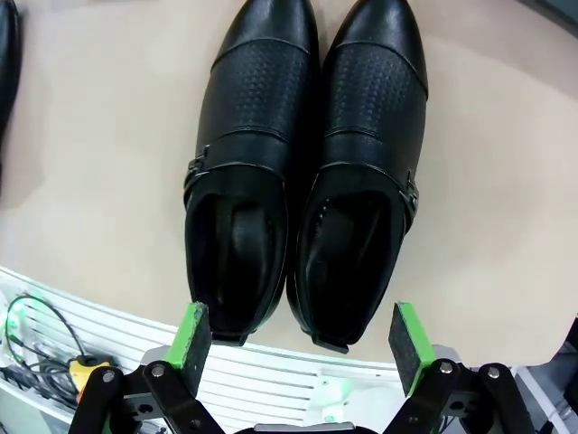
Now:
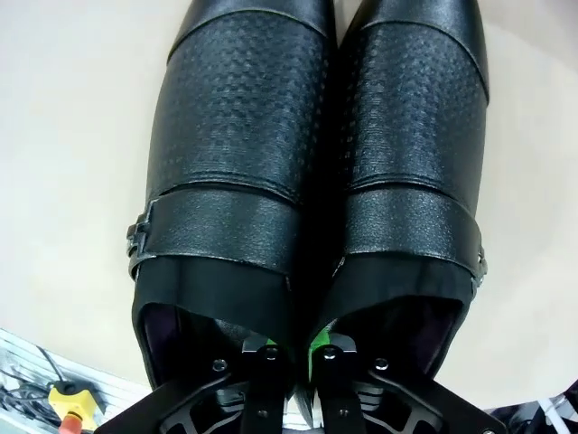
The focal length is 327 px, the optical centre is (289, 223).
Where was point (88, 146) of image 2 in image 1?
[152, 129]
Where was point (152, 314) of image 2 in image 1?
[206, 205]
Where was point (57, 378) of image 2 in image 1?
[79, 353]
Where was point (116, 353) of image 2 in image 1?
[151, 295]
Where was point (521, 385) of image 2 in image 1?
[494, 346]
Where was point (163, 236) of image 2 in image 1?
[217, 161]
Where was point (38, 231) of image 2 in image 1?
[101, 192]
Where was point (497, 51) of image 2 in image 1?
[437, 64]
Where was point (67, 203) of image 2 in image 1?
[129, 171]
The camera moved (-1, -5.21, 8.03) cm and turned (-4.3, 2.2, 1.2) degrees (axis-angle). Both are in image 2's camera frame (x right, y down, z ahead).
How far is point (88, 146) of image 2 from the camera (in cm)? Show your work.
In image 1: (152, 129)
Lens distortion: too large to triangulate
Depth ~ 17.0 cm
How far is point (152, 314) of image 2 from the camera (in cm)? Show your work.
In image 1: (206, 205)
Lens distortion: too large to triangulate
Depth ~ 9.8 cm
